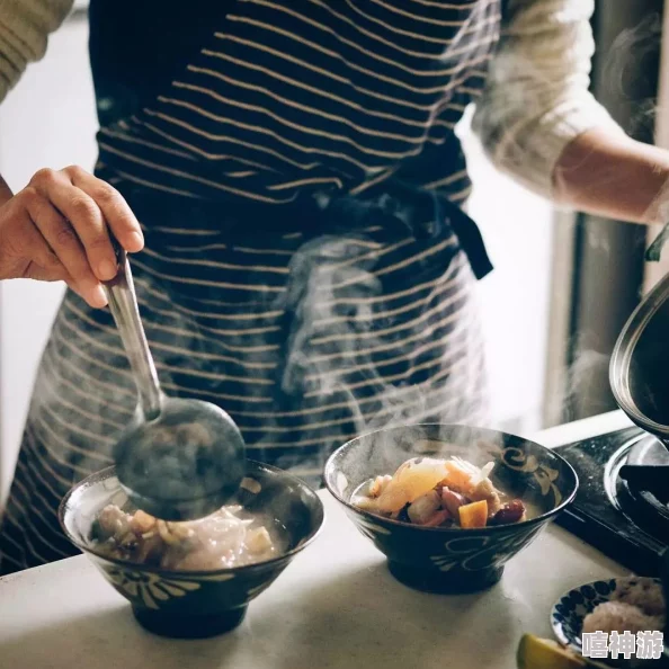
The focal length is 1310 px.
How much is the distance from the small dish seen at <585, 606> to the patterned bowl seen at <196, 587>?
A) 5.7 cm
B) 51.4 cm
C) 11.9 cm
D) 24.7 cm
D

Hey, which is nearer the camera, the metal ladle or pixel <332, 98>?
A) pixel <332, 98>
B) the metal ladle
B

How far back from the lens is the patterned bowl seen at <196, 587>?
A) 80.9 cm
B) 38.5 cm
A

